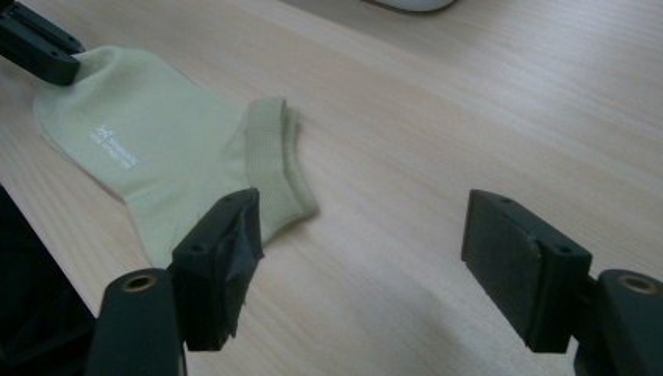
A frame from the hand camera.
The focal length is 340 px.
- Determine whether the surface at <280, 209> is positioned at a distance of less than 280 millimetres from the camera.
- Yes
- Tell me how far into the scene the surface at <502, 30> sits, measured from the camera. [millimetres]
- 218 millimetres
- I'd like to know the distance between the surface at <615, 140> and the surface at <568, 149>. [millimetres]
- 23 millimetres
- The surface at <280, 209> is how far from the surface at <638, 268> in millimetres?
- 149 millimetres
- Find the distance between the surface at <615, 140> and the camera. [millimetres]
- 164 millimetres
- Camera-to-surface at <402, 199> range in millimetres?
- 160 millimetres
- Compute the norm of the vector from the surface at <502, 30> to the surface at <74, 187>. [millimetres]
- 274 millimetres
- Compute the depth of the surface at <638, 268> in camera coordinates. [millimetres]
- 131 millimetres
